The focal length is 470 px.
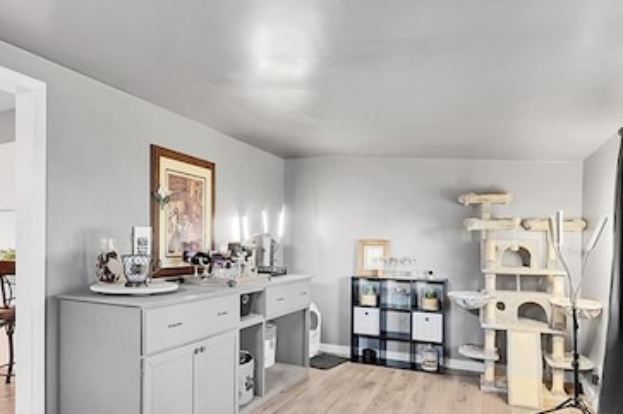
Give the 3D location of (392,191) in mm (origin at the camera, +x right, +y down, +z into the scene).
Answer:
(843, -148, 5308)

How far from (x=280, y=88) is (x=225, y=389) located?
1.96m

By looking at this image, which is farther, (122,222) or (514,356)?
(514,356)

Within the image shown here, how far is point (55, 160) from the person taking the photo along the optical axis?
2.57 metres

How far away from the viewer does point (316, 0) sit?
1.89 metres

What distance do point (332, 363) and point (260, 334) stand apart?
1442mm

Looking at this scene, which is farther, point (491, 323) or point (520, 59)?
point (491, 323)

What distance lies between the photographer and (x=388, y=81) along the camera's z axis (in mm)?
2835

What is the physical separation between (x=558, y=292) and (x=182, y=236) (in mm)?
3255

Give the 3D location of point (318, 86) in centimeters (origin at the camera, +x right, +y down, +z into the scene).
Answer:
(2, -71, 293)

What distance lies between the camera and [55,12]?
1.97m

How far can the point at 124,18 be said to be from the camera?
2020 mm

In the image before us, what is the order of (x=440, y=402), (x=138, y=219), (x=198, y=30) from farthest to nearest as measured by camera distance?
(x=440, y=402)
(x=138, y=219)
(x=198, y=30)

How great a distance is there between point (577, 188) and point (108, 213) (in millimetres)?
4407

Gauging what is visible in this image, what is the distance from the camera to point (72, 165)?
2.68 metres

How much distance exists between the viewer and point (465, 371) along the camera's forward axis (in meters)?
4.85

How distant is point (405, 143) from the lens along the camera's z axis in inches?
178

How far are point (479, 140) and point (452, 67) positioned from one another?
1.81 meters

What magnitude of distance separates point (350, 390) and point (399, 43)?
288 cm

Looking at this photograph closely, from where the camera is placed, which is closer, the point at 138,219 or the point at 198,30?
the point at 198,30

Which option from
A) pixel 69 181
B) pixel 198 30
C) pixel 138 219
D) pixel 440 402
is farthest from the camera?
pixel 440 402

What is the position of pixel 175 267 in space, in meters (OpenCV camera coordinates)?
(-1.08, 0.48, 3.60)

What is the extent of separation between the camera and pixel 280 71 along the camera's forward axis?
266 cm
